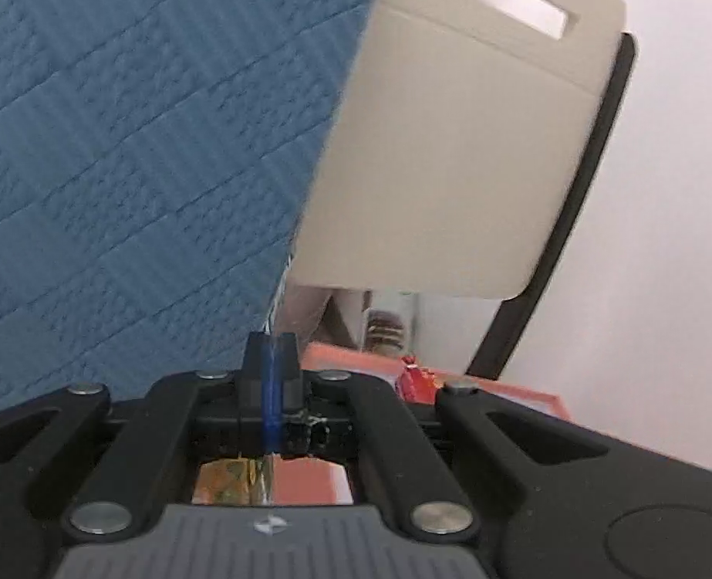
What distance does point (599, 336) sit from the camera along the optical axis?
758 mm

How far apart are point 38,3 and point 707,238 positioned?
0.714 metres

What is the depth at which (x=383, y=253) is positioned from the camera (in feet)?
1.659

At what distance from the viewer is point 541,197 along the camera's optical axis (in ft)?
1.819

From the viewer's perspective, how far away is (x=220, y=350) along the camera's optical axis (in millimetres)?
439

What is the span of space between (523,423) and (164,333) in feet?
1.190

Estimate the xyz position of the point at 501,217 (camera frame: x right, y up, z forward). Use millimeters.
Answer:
(141, 66, 545)

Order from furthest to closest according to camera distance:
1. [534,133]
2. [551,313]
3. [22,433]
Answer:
[551,313] → [534,133] → [22,433]

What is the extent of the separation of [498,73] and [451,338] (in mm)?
642

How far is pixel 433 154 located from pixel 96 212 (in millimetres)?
272

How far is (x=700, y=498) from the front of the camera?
0.063 m

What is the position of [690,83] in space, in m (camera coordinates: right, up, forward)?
(0.448, 0.247, 0.636)

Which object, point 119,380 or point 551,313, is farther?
point 551,313

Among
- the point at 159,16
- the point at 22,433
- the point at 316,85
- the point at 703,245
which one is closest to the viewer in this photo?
the point at 22,433

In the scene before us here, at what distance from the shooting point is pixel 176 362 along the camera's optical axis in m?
0.431

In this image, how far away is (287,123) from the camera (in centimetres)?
35.7

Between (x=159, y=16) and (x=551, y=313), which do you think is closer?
(x=159, y=16)

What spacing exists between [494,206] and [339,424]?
18.21 inches

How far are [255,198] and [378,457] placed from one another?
1.050 feet

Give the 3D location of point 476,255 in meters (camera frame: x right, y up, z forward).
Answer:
(0.117, 0.031, 0.558)

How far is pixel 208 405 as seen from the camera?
10.1cm

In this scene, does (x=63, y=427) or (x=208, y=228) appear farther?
(x=208, y=228)

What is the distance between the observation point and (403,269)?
52.7 centimetres
